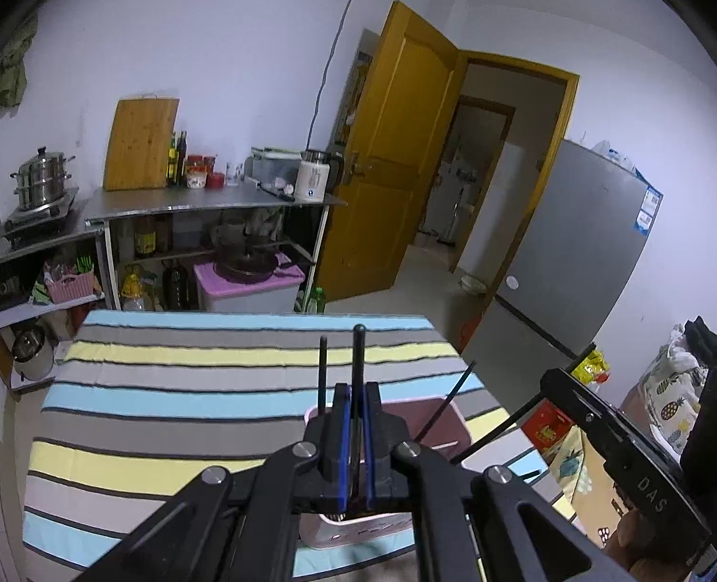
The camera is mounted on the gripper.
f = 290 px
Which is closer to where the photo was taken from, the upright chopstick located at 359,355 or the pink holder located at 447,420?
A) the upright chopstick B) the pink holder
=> A) the upright chopstick
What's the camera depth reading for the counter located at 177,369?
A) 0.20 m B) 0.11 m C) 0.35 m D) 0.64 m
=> C) 0.35 m
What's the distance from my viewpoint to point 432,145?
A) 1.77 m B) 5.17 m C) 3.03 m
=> A) 1.77 m
